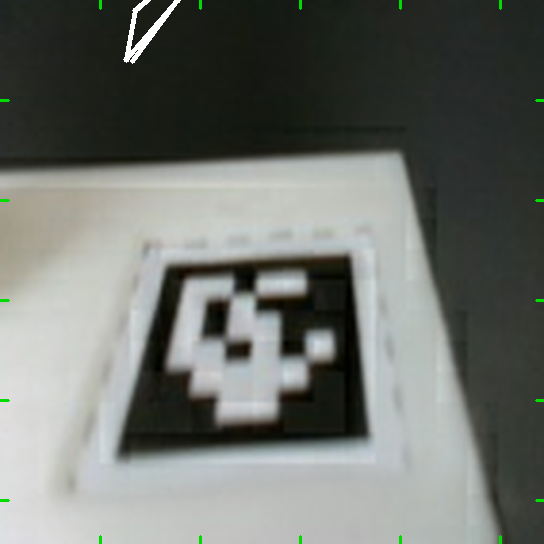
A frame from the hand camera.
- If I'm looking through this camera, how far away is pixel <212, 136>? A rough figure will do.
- 13 cm.
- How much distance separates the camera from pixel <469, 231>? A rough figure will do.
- 13 cm.
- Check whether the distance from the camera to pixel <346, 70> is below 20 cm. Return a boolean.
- True
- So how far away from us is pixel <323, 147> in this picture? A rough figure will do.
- 13 cm.
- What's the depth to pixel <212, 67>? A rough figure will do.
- 13 cm.
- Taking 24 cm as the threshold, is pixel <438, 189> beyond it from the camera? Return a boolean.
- False
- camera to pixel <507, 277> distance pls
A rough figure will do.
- 13 cm.
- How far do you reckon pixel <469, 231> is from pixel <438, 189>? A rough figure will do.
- 1 cm.
